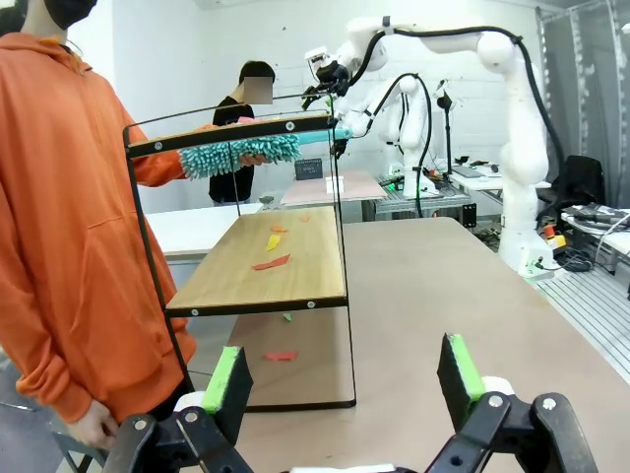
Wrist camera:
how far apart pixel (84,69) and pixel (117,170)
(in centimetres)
Roughly 20 cm
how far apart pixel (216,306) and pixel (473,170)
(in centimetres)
Roughly 252 cm
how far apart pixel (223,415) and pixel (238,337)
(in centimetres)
Roughly 51 cm
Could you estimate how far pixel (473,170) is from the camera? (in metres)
Roughly 2.45 m
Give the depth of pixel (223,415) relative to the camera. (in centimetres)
Roughly 10 cm
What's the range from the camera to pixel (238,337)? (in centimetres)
Roughly 59 cm
